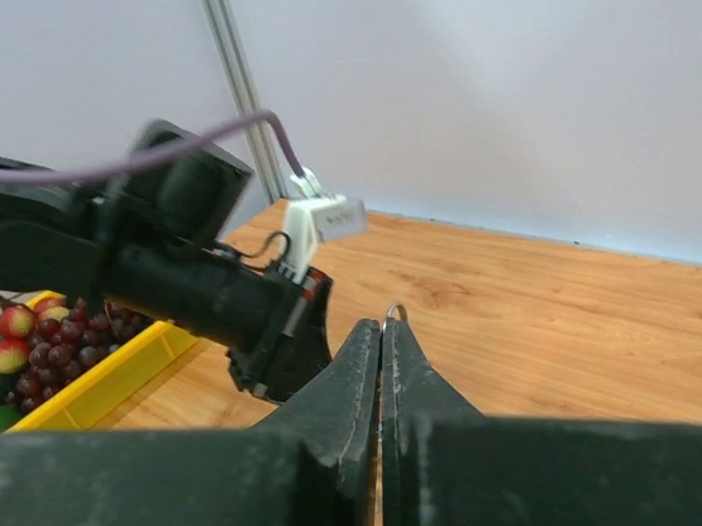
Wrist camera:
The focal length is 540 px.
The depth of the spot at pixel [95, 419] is 596 mm.
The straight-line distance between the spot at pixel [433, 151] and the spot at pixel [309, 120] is 238 mm.
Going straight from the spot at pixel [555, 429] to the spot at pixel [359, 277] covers 702 mm.
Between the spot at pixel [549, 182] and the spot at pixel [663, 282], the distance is 188 mm.
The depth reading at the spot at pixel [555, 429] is 33 mm.
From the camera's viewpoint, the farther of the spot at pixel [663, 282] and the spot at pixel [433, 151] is the spot at pixel [433, 151].
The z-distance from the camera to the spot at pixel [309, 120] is 910 mm.
